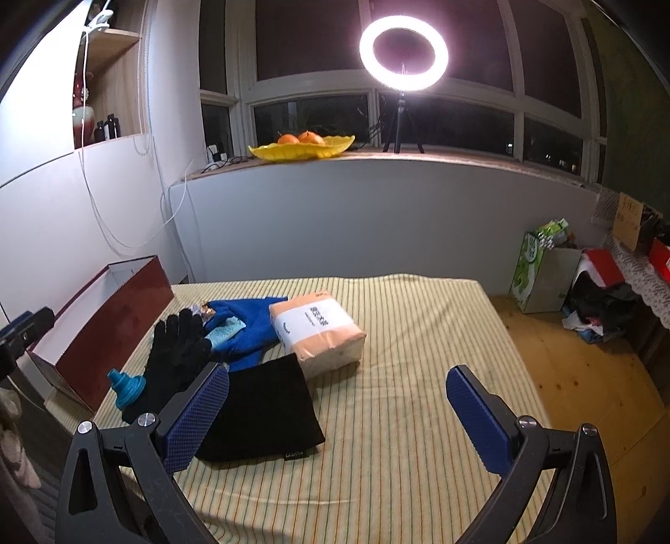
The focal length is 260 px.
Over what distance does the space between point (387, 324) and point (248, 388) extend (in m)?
0.22

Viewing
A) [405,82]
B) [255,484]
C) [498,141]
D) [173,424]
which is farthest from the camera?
[498,141]

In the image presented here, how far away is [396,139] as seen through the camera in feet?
2.11

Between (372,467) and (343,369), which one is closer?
(372,467)

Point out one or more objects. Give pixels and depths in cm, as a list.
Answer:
- striped counter [418,376]: 29.1 cm

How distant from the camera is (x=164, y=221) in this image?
677 millimetres

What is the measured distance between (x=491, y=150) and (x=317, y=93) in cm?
103.9

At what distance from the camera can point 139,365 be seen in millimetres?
314

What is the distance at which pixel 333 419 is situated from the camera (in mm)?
250

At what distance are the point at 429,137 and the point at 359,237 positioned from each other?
0.94 metres

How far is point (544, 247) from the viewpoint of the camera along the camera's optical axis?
22.01 inches

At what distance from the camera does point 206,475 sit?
0.19 meters

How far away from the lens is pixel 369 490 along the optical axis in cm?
18.2

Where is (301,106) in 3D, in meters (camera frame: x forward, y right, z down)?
(1.121, -0.187, -0.991)

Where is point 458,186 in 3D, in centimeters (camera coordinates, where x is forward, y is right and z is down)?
(60.9, 33.2, -28.5)

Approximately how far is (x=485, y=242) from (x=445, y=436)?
656 millimetres

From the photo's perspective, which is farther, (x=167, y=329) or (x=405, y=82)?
(x=405, y=82)

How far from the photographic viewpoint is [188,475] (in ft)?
0.60
